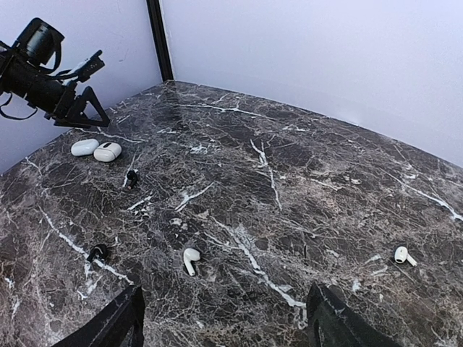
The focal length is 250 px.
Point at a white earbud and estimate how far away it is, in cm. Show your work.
Pixel: (190, 254)
Opposite edges: (187, 269), (193, 249)
Size in pixels = sqrt((193 - 187)^2 + (269 - 249)^2) = 21 px
Real size ≈ 2.2 cm
Distance from the camera = focal length * real size / size in pixels = 250 * 2.2 / 21 = 26.2 cm
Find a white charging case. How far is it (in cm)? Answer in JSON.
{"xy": [108, 151], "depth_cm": 41.7}
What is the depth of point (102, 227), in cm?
30.6
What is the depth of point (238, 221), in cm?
29.7
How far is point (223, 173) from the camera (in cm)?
36.9
